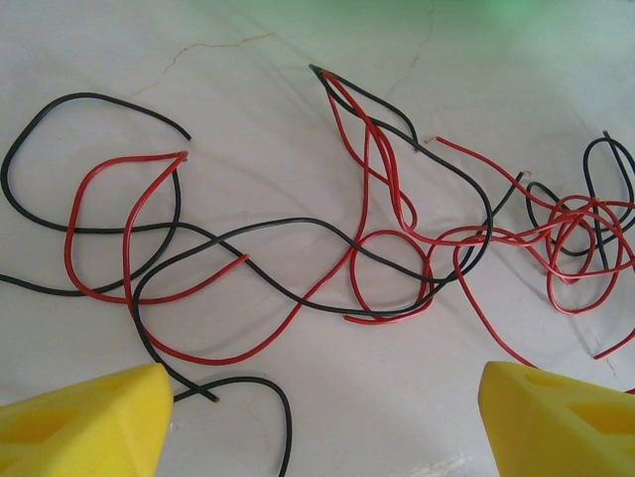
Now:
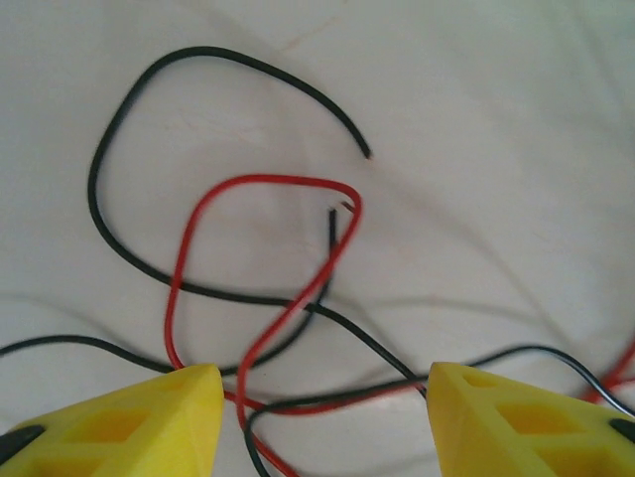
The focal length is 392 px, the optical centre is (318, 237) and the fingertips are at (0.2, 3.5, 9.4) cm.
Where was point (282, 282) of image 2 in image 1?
[148, 219]
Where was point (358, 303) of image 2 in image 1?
[200, 222]
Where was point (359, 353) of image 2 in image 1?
[208, 249]
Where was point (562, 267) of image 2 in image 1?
[313, 186]
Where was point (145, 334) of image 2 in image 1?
[47, 269]
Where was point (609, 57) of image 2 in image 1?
[300, 90]
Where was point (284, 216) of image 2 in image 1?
[143, 179]
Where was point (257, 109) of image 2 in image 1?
[119, 124]
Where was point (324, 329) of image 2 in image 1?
[182, 240]
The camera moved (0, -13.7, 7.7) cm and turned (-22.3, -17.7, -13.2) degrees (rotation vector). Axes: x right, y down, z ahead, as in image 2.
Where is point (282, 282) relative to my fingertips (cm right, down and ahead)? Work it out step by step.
Match in image 1: (148, 219)
Lens distortion: small
Corrected for the turn = (148, 219) rotated by (22.3, 17.7, 13.2) degrees = (295, 36)
Parallax in y = 36 - 282 = -246 px
Pixels from centre = 36 - 237 = -201 px
Depth = (focal length · move down - pixels from centre · move ahead) / parallax = (392 · (-13.7) - (-201) · 7.7) / (-246) = (-5370.4 - (-1547.7)) / (-246) = -3822.7 / (-246) = 15.5 cm
Right of the camera = (x - centre x) · depth / focal length = (282 - 318) · 15.5 / 392 = -1.4 cm
Down from the camera = (y - centre y) · depth / focal length = (282 - 237) · 15.5 / 392 = 1.8 cm
Offset = (right, down, depth) - fingertips = (-1.4, 1.8, 15.5) - (0.2, 3.5, 9.4) = (-1.6, -1.7, 6.1) cm
Between the fingers? no
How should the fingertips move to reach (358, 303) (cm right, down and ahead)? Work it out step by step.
Match in image 1: (200, 222)
Lens distortion: small
Corrected for the turn = (200, 222) rotated by (22.3, 17.7, 13.2) degrees = (345, 48)
Parallax in y = 48 - 303 = -255 px
Pixels from centre = 48 - 237 = -189 px
Depth = (focal length · move down - pixels from centre · move ahead) / parallax = (392 · (-13.7) - (-189) · 7.7) / (-255) = (-5370.4 - (-1455.3)) / (-255) = -3915.1 / (-255) = 15.4 cm
Right of the camera = (x - centre x) · depth / focal length = (358 - 318) · 15.4 / 392 = 1.6 cm
Down from the camera = (y - centre y) · depth / focal length = (303 - 237) · 15.4 / 392 = 2.6 cm
Offset = (right, down, depth) - fingertips = (1.6, 2.6, 15.4) - (0.2, 3.5, 9.4) = (1.4, -0.9, 6.0) cm
Between the fingers? no
